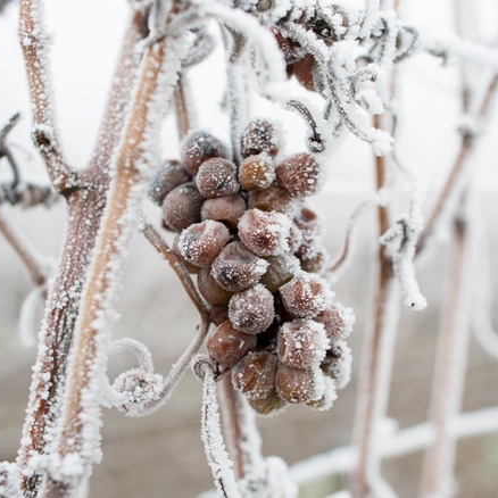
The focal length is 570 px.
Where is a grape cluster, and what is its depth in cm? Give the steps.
Position in the image: (258, 265)
Edge pixels: (208, 133), (313, 406)
Apparent size = sqrt((313 - 208)**2 + (406 - 133)**2) = 292 px
True size ~ 7.1 cm
Depth = focal length * true size / apparent size = 570 * 7.1 / 292 = 13.9 cm
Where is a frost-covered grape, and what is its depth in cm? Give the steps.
Position in the image: (238, 267)
Edge pixels: (210, 268), (268, 265)
Apparent size = sqrt((268 - 210)**2 + (268 - 265)**2) = 58 px
True size ~ 1.4 cm
Depth = focal length * true size / apparent size = 570 * 1.4 / 58 = 13.8 cm
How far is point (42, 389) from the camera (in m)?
0.131
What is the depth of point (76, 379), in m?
0.121
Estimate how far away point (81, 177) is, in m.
0.138
